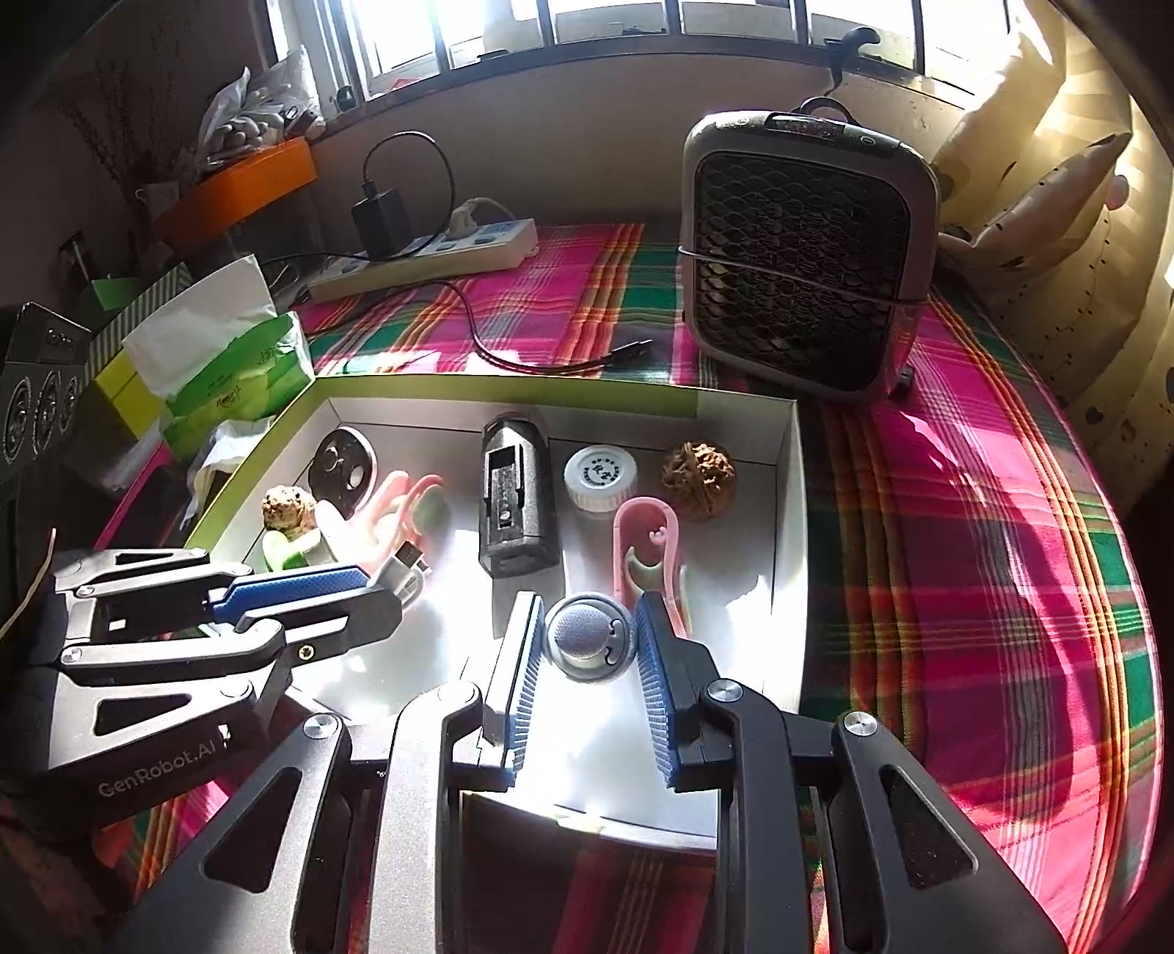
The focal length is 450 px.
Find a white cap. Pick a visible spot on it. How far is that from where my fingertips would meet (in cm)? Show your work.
Where the fingertips would meet: pixel (586, 617), depth ~ 12.9 cm
White cap: pixel (601, 472), depth ~ 16.1 cm
Forward = object depth - fingertip depth = 16.1 - 12.9 = 3.2 cm
Right of the fingertips ~ 0.5 cm
Down from the fingertips ~ -4.4 cm
Distance = sqrt(forward**2 + right**2 + down**2) = sqrt(3.2**2 + 0.5**2 + (-4.4)**2) = 5.5 cm
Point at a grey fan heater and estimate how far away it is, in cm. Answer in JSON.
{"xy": [808, 223], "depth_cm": 13.9}
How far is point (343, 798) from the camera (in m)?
0.055
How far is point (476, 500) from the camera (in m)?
0.185
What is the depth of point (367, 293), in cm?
38.8
